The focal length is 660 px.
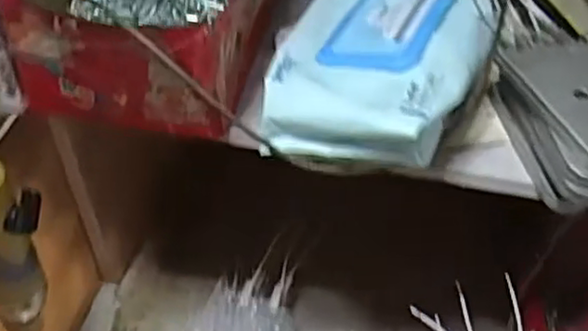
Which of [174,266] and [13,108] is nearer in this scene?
[13,108]

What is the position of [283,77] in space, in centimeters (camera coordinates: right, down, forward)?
(-0.5, -4.9, 37.3)

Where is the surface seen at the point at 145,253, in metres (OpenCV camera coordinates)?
(-0.162, 0.097, 0.730)

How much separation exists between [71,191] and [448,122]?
356 mm

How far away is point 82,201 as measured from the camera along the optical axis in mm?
606

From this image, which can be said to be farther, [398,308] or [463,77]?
[398,308]

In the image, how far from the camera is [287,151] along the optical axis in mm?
368

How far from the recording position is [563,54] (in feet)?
1.291

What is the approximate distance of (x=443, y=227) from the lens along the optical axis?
2.146 ft

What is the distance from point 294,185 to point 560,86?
0.383 m

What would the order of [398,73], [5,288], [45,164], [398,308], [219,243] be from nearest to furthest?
[398,73] → [5,288] → [45,164] → [398,308] → [219,243]

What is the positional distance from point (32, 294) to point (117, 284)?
0.208 metres

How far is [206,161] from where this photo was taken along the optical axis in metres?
0.758

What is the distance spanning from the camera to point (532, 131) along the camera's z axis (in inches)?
15.47

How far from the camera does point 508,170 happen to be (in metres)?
0.407

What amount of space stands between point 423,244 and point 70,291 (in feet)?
1.129

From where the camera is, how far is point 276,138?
0.369 m

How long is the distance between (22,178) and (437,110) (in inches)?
12.67

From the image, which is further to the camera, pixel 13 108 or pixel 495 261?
pixel 495 261

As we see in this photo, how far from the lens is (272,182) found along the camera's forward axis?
0.733 meters

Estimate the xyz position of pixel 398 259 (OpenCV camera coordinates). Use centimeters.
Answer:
(10.8, 9.8, 67.0)

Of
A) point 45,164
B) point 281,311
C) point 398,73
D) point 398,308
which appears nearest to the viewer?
point 398,73

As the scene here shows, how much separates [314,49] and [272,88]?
4.2 cm
